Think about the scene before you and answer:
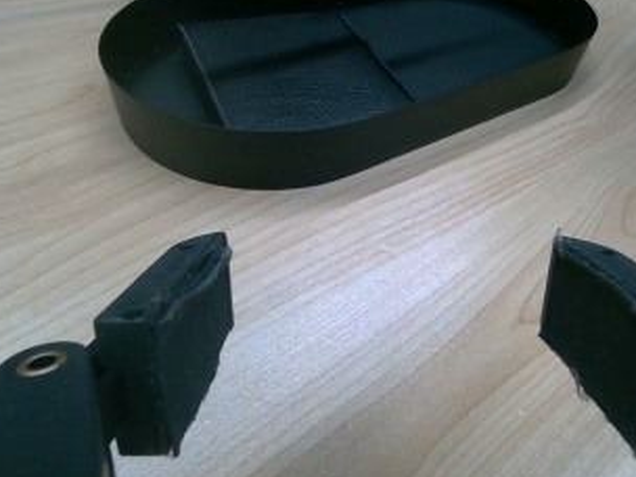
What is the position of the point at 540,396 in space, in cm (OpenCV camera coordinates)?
(7.1, 5.0, 13.9)

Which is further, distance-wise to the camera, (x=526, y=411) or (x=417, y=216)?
(x=417, y=216)

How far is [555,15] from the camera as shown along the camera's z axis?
30.5cm

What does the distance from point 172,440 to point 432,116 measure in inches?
7.07

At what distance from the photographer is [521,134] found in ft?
0.765

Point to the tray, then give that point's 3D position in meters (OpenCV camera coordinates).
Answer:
[214,151], at (-0.041, -0.035, 0.182)

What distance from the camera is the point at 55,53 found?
260 mm

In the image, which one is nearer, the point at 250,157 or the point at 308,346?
the point at 308,346

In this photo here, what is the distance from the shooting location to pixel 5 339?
0.479ft

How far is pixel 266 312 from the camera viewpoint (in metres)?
0.156

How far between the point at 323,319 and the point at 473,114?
139 millimetres

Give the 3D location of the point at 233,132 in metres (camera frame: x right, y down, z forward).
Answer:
(-0.032, -0.040, 0.173)

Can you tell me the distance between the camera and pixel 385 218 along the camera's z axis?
188 mm

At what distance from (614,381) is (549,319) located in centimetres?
2.0

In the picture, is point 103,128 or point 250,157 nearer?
point 250,157

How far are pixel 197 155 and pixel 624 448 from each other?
179 millimetres

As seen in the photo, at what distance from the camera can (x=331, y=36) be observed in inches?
9.91

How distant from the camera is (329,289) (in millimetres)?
164
